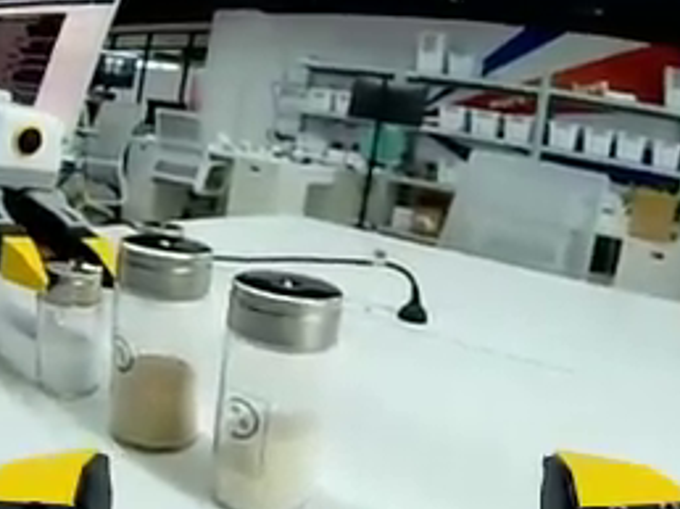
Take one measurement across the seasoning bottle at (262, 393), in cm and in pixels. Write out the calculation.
Actual size ≈ 5.2 cm
Edge pixels: (219, 388), (326, 401)
Size in pixels = √((326 − 219)² + (401 − 388)²) = 108 px
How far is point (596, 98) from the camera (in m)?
4.774
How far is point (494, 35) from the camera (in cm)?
528.6
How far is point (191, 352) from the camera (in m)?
0.300
